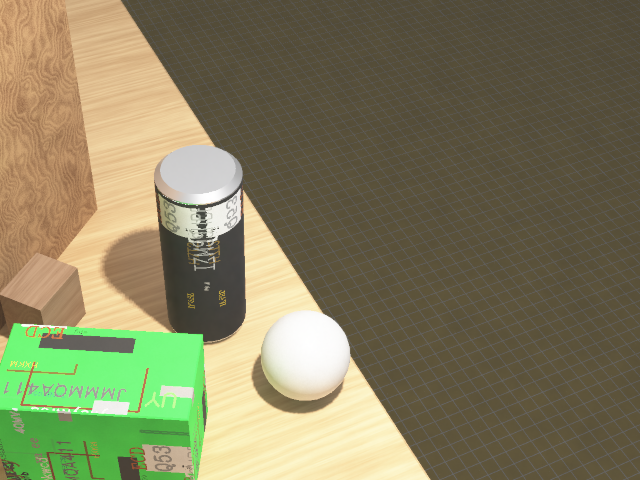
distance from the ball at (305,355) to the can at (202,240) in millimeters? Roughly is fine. 93
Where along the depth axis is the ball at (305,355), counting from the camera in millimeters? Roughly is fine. 638
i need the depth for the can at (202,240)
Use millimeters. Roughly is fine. 635
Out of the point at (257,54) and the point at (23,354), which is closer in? point at (23,354)
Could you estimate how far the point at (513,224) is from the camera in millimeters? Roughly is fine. 2133
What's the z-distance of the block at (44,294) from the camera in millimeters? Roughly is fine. 672
